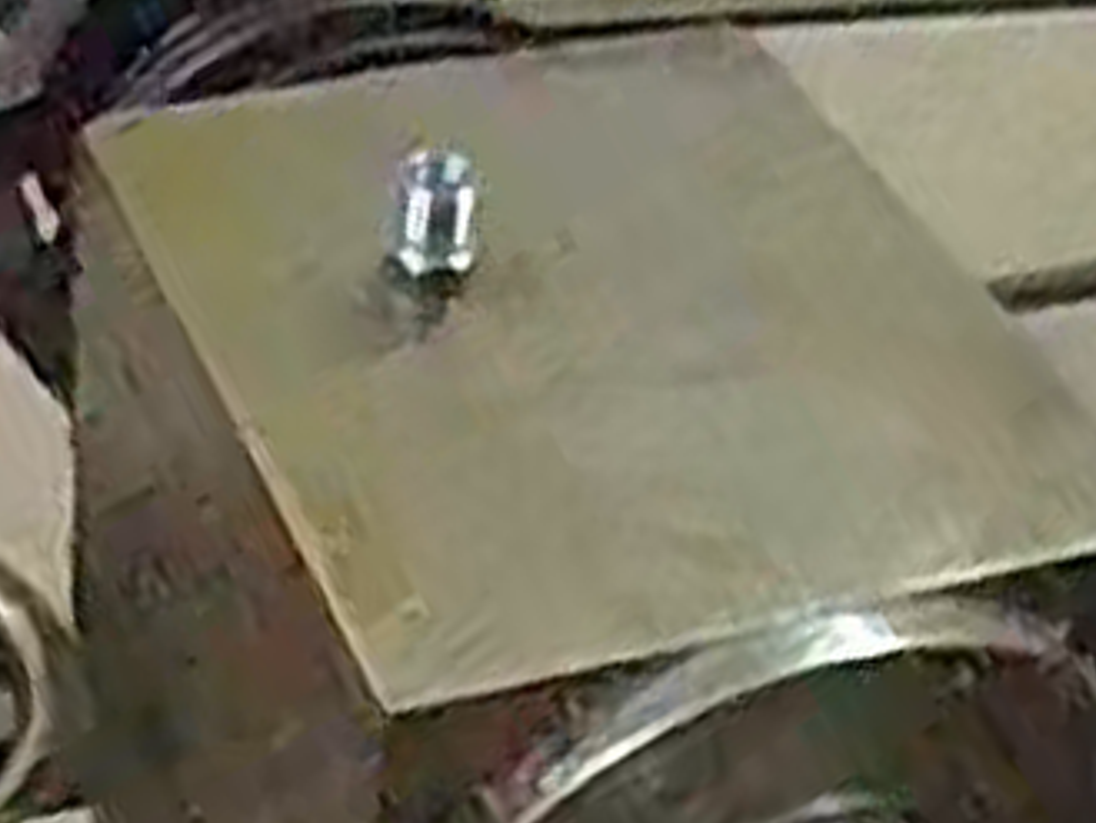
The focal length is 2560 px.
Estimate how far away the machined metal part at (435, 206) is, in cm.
46.3
